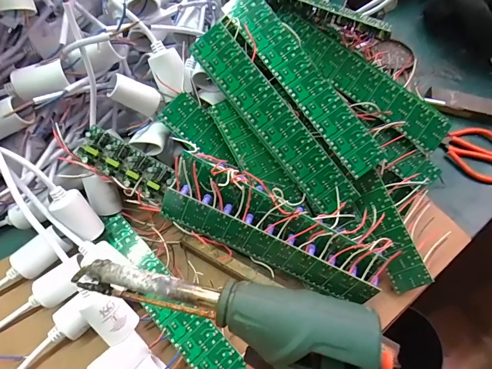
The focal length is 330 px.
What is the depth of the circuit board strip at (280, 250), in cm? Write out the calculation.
Opposite edges: (162, 200), (369, 298)
Actual size ≈ 20.6 cm
Size in the image = sqrt((369 - 162)^2 + (298 - 200)^2) = 229 px
Distance from the camera = focal length * actual size / size in the image = 330 * 20.6 / 229 = 29.7 cm
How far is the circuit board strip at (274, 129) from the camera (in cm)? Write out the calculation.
Opposite edges: (203, 35), (337, 204)
Actual size ≈ 19.9 cm
Size in the image = sqrt((337 - 203)^2 + (204 - 35)^2) = 216 px
Distance from the camera = focal length * actual size / size in the image = 330 * 19.9 / 216 = 30.4 cm
